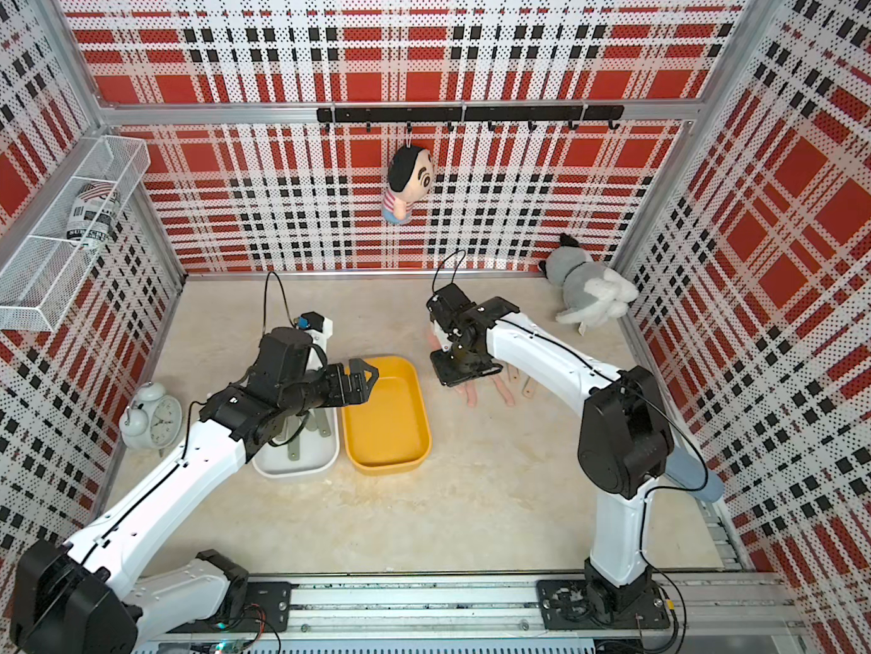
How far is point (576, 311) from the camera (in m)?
1.050
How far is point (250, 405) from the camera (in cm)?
55.9
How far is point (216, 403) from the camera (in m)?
0.556
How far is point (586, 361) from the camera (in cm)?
56.2
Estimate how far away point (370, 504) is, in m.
0.859
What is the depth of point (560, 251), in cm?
118.1
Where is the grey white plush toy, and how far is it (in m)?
(594, 294), 1.039 m
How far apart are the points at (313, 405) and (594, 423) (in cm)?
36.9
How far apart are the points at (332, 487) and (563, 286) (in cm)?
71.9
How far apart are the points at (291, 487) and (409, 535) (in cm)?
23.8
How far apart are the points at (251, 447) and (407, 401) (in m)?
0.492
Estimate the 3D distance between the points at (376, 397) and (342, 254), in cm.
44.5
